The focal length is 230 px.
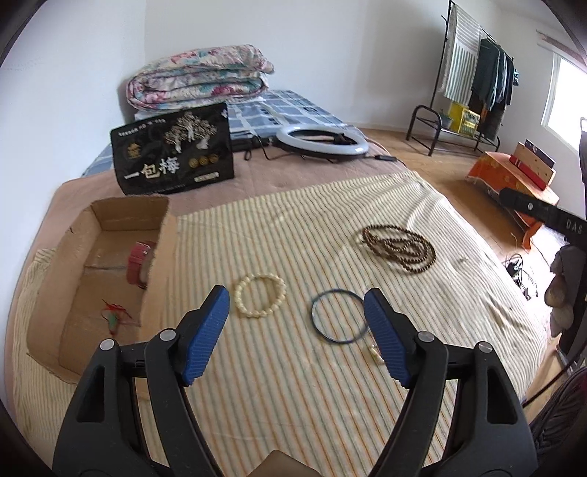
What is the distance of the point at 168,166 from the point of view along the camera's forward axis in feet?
1.19

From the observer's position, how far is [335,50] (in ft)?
4.21

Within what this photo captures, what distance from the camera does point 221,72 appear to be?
0.85 m

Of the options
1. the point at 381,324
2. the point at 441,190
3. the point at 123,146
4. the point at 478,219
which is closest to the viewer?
the point at 381,324

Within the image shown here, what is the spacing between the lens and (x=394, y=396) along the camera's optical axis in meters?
0.17

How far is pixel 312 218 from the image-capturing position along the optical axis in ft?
1.18

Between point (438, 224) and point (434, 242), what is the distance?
6.3cm

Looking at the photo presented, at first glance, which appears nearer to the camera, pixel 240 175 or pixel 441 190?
pixel 240 175

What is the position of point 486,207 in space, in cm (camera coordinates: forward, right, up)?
(112.3, 130.6, 16.2)

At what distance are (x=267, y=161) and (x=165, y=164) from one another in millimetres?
230

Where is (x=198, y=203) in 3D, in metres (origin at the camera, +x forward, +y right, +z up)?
(0.369, -0.168, 0.049)

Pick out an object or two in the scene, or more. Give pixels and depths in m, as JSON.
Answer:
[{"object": "striped cloth", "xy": [293, 396], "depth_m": 0.174}]

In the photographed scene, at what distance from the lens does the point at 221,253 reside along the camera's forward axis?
29.3cm

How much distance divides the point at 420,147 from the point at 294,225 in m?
1.91

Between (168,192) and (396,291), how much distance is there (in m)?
0.42

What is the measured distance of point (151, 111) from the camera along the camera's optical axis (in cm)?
83.2

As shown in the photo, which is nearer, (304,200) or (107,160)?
(304,200)

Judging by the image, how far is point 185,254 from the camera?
0.29 metres
